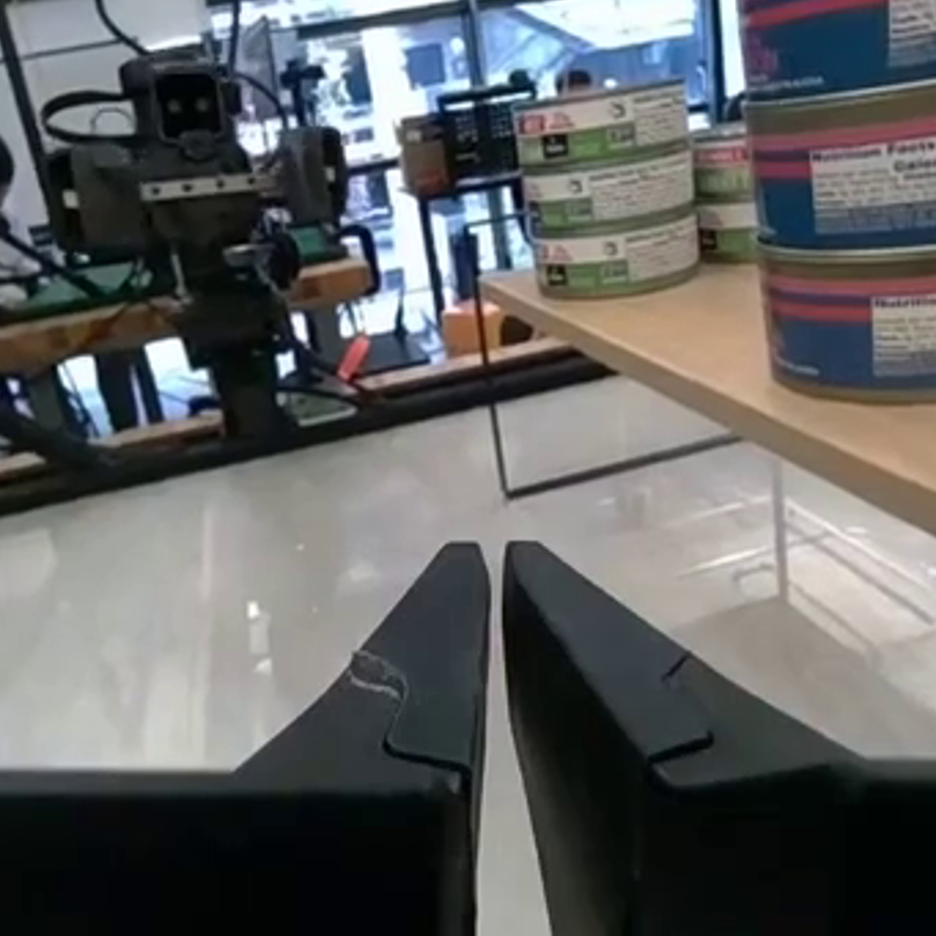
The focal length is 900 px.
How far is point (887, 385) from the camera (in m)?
0.26
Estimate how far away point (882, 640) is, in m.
0.39
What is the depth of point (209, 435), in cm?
80.4
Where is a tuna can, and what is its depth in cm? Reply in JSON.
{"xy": [907, 166], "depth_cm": 23.4}
